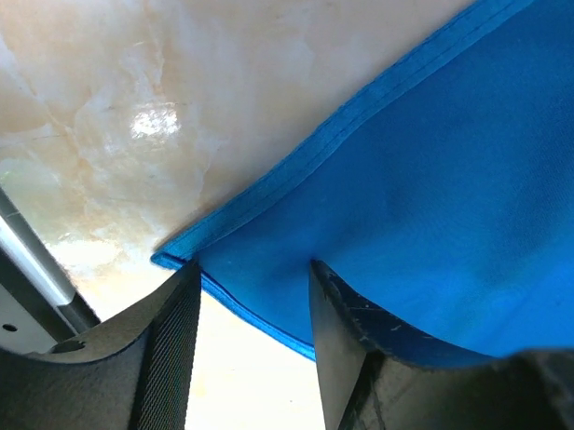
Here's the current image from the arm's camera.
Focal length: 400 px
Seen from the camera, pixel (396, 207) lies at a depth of 13.4cm.
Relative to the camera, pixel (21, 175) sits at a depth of 12.0cm.
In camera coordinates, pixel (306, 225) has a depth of 13.8cm.
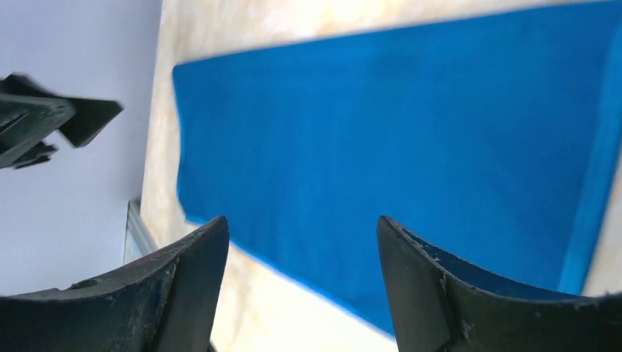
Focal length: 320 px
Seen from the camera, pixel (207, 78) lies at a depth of 42.7cm.
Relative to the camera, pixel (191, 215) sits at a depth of 50.8cm.
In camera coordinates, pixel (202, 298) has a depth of 10.9cm.
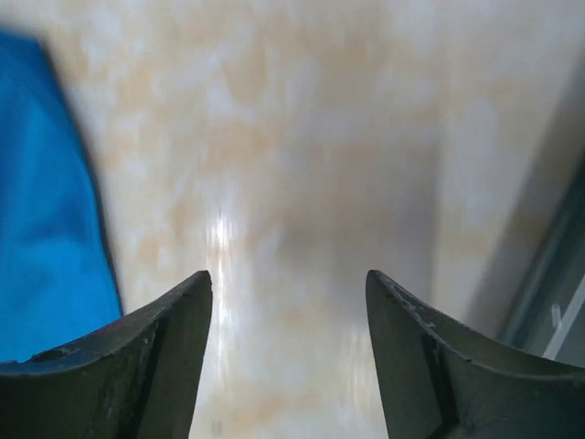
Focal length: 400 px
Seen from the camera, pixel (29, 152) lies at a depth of 20.5cm.
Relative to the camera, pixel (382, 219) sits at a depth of 15.9cm.
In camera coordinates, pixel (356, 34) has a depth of 15.3cm.
